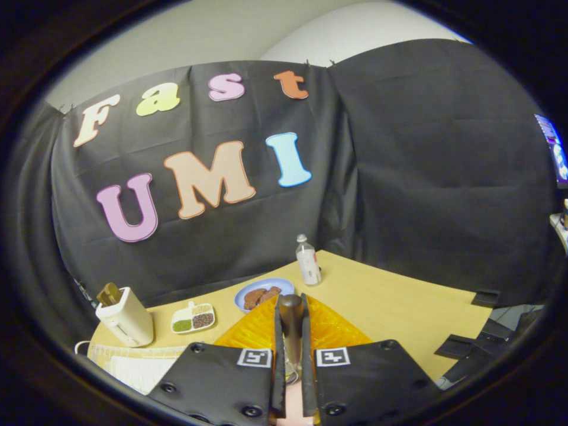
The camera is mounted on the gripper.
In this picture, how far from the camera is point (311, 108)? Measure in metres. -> 1.066 m
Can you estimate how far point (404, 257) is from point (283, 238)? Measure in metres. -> 0.701 m
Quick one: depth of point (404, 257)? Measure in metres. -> 0.925 m
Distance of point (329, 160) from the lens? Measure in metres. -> 1.055 m
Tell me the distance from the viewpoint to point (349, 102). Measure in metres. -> 0.985 m
